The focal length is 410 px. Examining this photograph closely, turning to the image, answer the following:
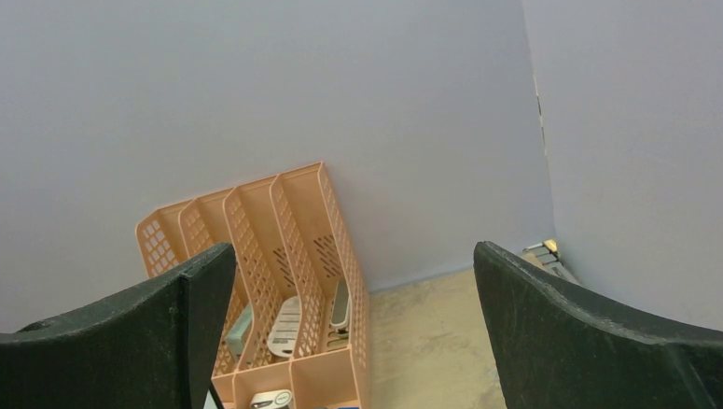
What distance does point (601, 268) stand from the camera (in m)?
0.602

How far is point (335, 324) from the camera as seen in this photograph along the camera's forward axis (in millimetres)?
651

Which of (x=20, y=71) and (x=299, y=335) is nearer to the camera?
(x=299, y=335)

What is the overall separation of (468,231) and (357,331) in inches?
11.83

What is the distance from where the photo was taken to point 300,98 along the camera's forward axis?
672 millimetres

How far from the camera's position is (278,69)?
0.656 m

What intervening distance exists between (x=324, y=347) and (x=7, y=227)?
644 millimetres

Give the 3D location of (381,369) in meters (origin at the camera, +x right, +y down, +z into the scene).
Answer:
(0.028, 0.240, 0.587)

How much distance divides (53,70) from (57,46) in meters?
0.040

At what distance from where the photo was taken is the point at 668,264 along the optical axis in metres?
0.441

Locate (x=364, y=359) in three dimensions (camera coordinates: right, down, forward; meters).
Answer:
(0.004, 0.219, 0.572)

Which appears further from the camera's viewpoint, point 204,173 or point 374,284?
point 374,284

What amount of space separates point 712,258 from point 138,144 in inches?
31.41

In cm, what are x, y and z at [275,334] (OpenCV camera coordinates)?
(-14.2, 21.6, 66.8)

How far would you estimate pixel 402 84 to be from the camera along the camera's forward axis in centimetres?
66.6

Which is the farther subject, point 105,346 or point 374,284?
point 374,284

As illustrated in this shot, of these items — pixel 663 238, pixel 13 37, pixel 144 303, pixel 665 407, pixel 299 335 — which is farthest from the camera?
pixel 13 37

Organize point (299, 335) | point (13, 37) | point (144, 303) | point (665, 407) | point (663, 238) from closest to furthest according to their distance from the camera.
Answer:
point (665, 407) → point (144, 303) → point (663, 238) → point (299, 335) → point (13, 37)

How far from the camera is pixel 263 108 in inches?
26.68

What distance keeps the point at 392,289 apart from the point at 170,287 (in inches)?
27.21

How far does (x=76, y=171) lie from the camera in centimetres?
71.4

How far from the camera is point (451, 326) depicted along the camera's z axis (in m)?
0.630

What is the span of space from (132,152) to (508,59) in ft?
2.156
